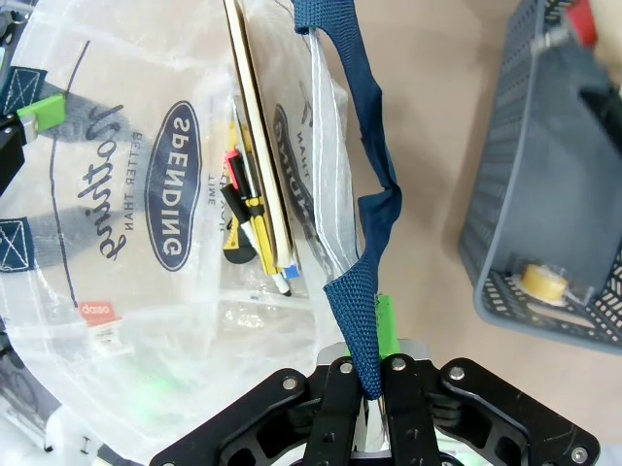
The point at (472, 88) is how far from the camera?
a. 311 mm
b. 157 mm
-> a
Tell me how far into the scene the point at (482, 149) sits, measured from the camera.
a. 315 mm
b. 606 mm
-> a
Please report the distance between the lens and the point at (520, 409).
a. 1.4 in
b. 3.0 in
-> b
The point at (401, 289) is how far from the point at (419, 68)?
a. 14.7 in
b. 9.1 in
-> b
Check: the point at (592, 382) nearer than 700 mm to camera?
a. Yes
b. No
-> a
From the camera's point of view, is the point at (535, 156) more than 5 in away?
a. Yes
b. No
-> a
